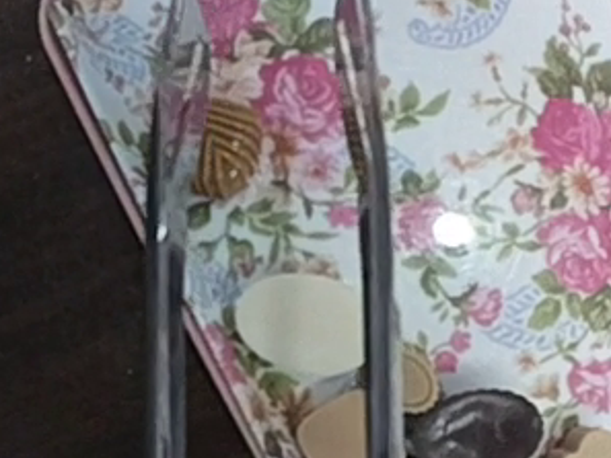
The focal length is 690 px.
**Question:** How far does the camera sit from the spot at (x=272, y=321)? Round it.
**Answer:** The range from the camera to the spot at (x=272, y=321) is 19cm.

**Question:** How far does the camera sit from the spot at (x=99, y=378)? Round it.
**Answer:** The range from the camera to the spot at (x=99, y=378) is 21cm.

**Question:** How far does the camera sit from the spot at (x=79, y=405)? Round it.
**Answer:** The range from the camera to the spot at (x=79, y=405) is 21cm.

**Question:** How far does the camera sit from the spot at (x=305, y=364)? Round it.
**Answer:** The range from the camera to the spot at (x=305, y=364) is 19cm.

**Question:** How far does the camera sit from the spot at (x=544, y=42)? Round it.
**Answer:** The range from the camera to the spot at (x=544, y=42) is 22cm.

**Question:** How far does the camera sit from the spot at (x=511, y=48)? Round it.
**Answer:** The range from the camera to the spot at (x=511, y=48) is 22cm.

